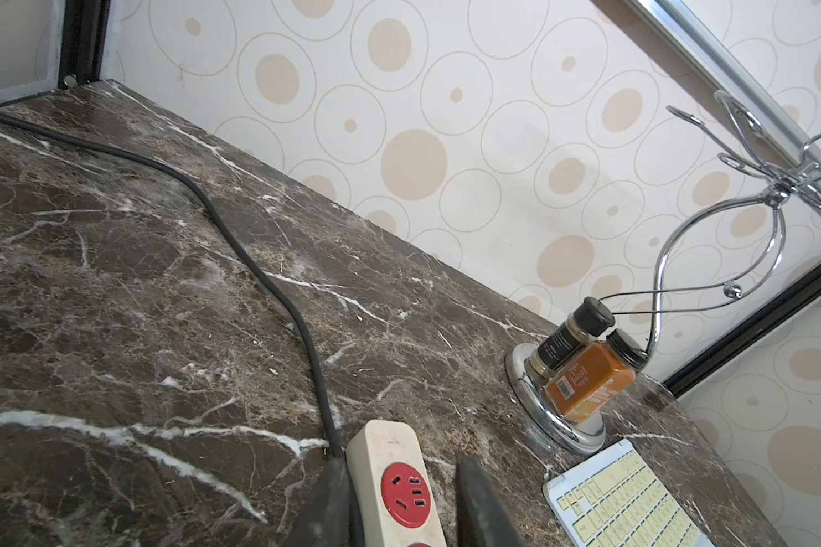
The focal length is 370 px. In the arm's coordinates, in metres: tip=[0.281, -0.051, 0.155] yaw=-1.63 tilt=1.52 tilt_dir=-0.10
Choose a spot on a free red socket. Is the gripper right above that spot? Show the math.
Free red socket: pixel (404, 489)
Going straight down, the gripper lands: below the picture
Gap right in the picture ≈ 0.080 m
Gap up in the picture ≈ 0.082 m
Picture right, in the arm's axes = (cos(yaw), sin(yaw)) = (cos(-1.63), sin(-1.63)) = (-0.059, -0.998)
Picture up, in the arm's axes = (-sin(yaw), cos(yaw)) = (0.998, -0.059)
Move = gap right · picture right + gap up · picture up = 0.080 · (-0.059, -0.998) + 0.082 · (0.998, -0.059) = (0.077, -0.085) m
Goal = tip + move = (0.281, -0.051) + (0.077, -0.085) = (0.358, -0.136) m
Length of the move = √(0.077² + (-0.085)²) = 0.115 m
Lined up (within 0.02 m)? 0.115 ≥ 0.02, so no
